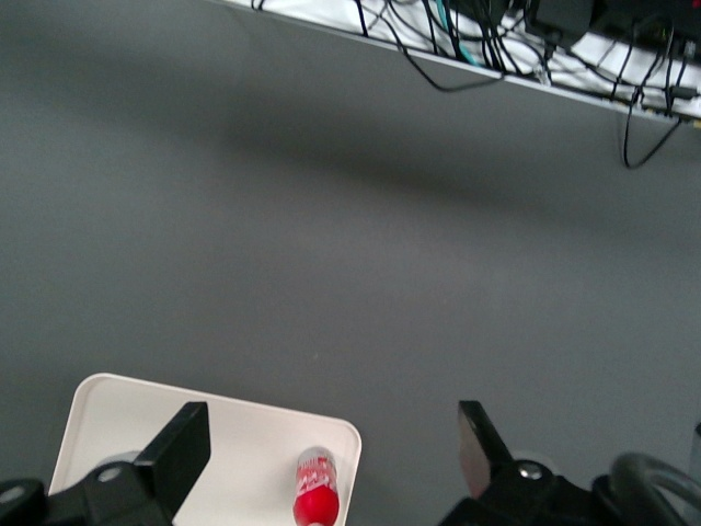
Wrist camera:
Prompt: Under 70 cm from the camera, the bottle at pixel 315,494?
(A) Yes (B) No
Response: A

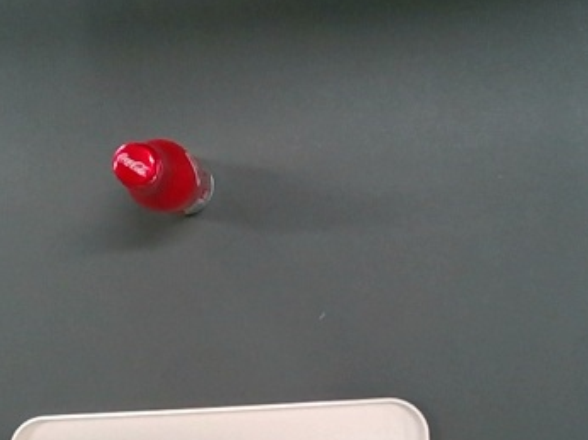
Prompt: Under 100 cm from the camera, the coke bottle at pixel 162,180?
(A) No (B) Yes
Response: B

